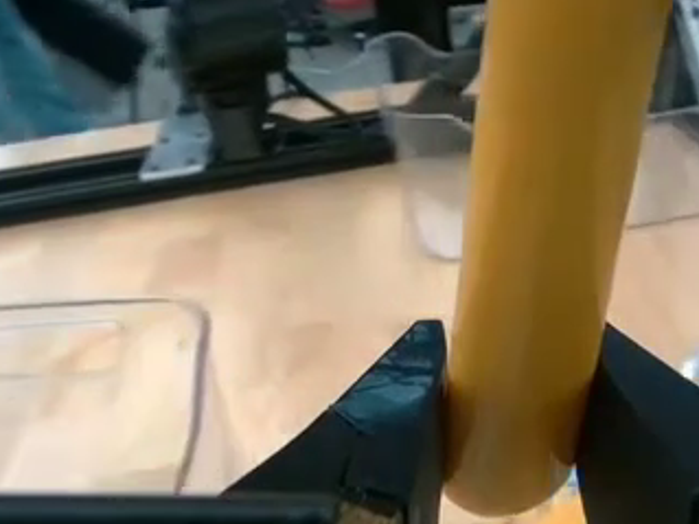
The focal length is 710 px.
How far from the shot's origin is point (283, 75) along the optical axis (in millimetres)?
604

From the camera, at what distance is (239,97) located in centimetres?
58.3

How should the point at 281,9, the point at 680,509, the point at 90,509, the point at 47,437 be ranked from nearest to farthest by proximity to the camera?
the point at 90,509, the point at 680,509, the point at 47,437, the point at 281,9

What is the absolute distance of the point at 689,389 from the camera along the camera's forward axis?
7.7cm

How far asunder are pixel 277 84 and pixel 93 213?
0.610 feet

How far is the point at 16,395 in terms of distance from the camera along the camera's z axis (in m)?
0.430

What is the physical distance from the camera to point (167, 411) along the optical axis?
1.296 ft

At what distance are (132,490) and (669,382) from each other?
323 millimetres

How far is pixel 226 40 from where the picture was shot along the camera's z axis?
544mm

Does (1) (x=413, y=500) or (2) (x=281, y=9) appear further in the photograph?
(2) (x=281, y=9)

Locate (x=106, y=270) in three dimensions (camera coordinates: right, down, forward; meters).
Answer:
(-0.170, 0.006, 0.527)

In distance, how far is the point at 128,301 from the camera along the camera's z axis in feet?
1.593

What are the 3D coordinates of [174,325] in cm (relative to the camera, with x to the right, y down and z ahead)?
(-10.7, 3.9, 45.9)

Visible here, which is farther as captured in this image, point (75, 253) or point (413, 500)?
point (75, 253)

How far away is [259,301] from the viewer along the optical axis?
464 mm

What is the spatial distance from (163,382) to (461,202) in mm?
206

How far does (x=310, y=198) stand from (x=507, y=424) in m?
0.495
